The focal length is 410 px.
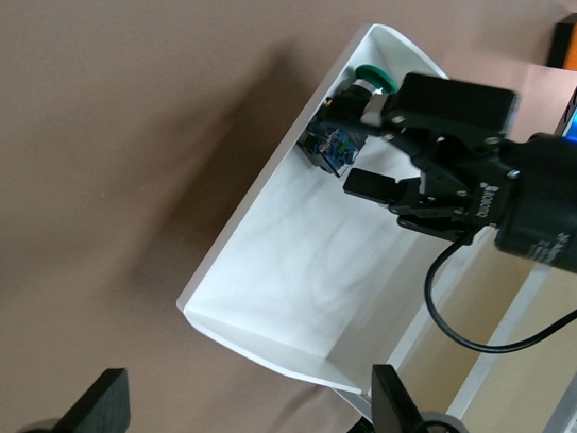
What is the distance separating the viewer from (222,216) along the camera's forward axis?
15.23 inches

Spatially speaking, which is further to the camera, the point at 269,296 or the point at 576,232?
the point at 269,296

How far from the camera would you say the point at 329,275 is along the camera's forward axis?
414 mm

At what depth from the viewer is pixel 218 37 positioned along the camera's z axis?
1.026 feet

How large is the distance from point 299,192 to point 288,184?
0.015 m

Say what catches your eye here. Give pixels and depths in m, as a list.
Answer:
- drawer (297, 268): 0.385 m

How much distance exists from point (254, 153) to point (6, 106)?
19.8 centimetres

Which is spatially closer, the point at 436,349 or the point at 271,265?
the point at 271,265

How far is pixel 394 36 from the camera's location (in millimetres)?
306

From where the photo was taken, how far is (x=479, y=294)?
432mm

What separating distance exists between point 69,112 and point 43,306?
147 millimetres

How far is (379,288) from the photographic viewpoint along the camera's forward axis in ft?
1.489

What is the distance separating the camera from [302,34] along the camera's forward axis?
366 millimetres

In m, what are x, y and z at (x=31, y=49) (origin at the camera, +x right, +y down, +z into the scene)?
(-0.150, -0.097, 0.235)

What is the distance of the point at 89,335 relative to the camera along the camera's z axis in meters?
0.339

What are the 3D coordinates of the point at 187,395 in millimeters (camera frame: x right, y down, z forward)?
(-113, 200, 455)

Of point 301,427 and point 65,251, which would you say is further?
point 301,427

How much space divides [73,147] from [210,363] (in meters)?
0.290
